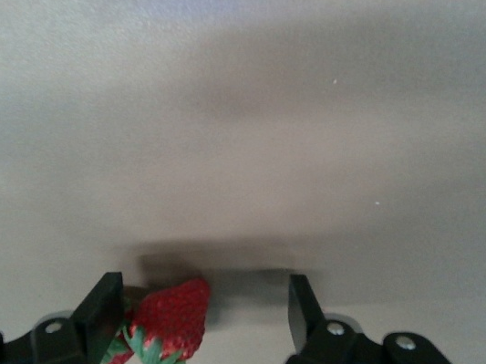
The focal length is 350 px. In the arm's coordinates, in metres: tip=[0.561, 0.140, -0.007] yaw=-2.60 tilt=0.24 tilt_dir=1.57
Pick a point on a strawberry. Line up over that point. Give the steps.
Strawberry: pixel (168, 327)
Spot straight below the gripper: (208, 287)
Error right in the image ≈ -0.011 m
Error up in the image ≈ 0.003 m
Image right, in the arm's axes = (cos(yaw), sin(yaw)) = (cos(-2.60), sin(-2.60)) = (-0.857, -0.516)
Image up, in the arm's axes = (-sin(yaw), cos(yaw)) = (0.516, -0.857)
Move = error right × image right + error up × image up = -0.011 × (-0.857, -0.516) + 0.003 × (0.516, -0.857) = (0.011, 0.003) m
Target = tip + move = (0.561, 0.140) + (0.011, 0.003) = (0.572, 0.143) m
Length of the move = √(0.011² + 0.003²) = 0.011 m
Lined up before the move (within 0.02 m)? 0.011 < 0.02, so yes
